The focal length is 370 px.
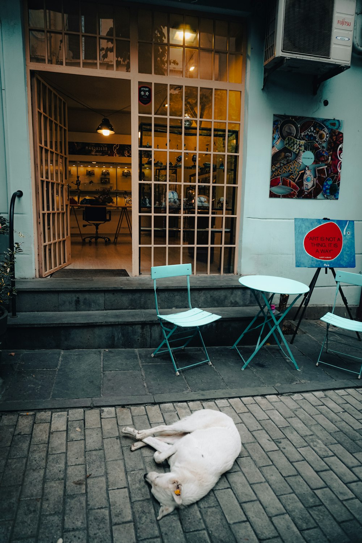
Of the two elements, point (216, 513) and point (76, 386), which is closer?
point (216, 513)

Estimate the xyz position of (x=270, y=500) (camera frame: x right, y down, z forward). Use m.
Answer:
(0.55, 1.40, 2.26)

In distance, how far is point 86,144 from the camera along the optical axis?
12836 millimetres

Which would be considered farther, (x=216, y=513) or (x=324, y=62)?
(x=324, y=62)

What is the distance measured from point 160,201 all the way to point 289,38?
2.55 meters

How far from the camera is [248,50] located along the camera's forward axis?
506 cm

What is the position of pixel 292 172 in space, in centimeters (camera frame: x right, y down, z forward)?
(159, -142, 529)

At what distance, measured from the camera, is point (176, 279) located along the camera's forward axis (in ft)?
17.2

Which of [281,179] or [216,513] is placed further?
[281,179]

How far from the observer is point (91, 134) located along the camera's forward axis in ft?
41.4

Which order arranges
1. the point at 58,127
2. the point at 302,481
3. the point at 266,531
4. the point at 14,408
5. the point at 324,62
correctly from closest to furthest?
the point at 266,531, the point at 302,481, the point at 14,408, the point at 324,62, the point at 58,127

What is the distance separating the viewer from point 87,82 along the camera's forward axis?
6734 mm

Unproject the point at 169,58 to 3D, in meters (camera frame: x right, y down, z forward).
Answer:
(-0.16, -2.90, 5.03)

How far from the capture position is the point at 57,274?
525cm

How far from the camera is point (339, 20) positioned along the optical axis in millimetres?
4527

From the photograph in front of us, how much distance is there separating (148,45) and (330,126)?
110 inches

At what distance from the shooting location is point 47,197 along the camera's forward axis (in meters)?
5.20

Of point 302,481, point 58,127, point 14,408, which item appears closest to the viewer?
point 302,481

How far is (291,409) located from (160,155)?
368 cm

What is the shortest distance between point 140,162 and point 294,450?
400cm

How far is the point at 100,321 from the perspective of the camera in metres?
4.17

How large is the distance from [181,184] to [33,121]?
6.84 feet

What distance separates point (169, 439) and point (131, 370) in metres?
1.19
